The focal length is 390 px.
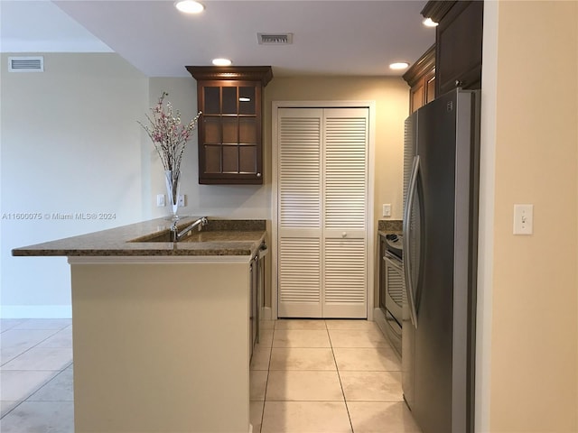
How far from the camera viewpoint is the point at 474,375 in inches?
66.1

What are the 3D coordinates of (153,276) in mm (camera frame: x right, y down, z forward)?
(-652, 288, 1848)

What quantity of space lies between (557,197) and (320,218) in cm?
245

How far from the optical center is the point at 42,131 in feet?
12.6

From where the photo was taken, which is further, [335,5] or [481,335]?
[335,5]

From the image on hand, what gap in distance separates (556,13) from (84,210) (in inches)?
158

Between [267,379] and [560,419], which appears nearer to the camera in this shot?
[560,419]

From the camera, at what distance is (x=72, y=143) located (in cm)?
387

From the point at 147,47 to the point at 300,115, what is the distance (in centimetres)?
150

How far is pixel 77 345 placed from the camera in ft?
6.08

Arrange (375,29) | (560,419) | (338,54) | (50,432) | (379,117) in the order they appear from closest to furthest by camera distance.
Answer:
(560,419)
(50,432)
(375,29)
(338,54)
(379,117)

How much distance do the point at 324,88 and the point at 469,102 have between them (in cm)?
232

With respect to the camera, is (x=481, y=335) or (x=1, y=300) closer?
(x=481, y=335)

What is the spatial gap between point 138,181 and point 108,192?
32 centimetres

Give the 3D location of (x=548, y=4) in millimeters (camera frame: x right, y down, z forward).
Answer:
(1007, -821, 1495)

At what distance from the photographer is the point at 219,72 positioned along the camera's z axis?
3.43 meters

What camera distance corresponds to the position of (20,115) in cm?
384

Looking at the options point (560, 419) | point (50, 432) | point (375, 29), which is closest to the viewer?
point (560, 419)

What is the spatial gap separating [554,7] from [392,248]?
2007mm

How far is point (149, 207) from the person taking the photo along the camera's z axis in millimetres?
3867

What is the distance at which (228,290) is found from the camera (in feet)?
6.03

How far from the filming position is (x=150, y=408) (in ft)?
6.13

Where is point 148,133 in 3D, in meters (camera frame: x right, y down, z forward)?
(-1.32, -0.78, 3.61)
